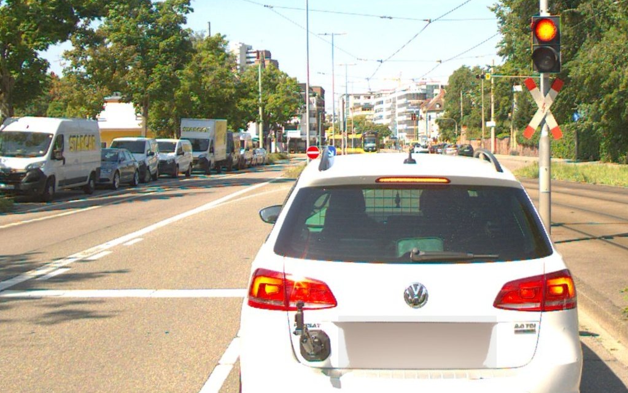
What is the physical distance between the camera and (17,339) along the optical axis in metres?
8.03

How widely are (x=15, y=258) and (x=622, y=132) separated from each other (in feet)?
146

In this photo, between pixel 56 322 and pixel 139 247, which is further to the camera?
pixel 139 247

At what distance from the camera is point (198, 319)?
8769 millimetres

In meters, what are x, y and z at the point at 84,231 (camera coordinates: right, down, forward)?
(-4.13, 0.59, 18.38)

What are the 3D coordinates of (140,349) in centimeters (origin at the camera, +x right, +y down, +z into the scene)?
(-129, 109, 764)

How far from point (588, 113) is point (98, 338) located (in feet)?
180

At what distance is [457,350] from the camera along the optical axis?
14.6ft

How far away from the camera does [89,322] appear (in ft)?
28.5

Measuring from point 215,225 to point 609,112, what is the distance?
125 feet

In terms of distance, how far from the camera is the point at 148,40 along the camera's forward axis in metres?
55.1

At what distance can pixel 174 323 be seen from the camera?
8.66 metres

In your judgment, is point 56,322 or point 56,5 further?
point 56,5

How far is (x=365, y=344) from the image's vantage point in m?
4.26

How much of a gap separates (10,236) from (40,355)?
11090 mm

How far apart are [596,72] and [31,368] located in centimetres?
4767

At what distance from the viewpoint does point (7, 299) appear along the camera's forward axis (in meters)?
9.98

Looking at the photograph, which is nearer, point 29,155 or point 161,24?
point 29,155

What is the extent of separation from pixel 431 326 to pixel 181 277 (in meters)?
7.34

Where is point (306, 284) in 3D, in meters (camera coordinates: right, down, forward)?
(-0.04, 0.43, 5.18)

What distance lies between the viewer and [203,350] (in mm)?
7435

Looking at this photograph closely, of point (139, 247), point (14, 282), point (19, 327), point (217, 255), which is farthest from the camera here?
point (139, 247)

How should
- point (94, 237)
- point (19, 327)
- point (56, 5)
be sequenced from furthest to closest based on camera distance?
point (56, 5) > point (94, 237) > point (19, 327)
